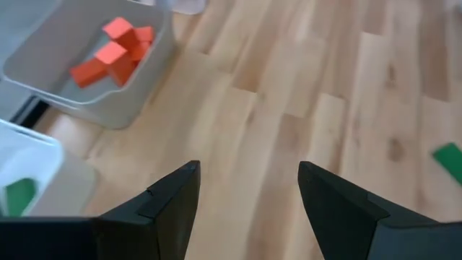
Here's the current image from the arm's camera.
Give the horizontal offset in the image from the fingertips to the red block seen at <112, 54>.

Roughly 16.0 centimeters to the left.

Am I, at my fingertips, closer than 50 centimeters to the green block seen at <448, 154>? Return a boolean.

True

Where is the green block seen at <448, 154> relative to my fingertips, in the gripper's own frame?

Move 25.5 centimeters to the right, 6.8 centimeters down and 16.2 centimeters forward.

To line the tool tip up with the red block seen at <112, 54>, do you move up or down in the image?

Up, in its own frame.

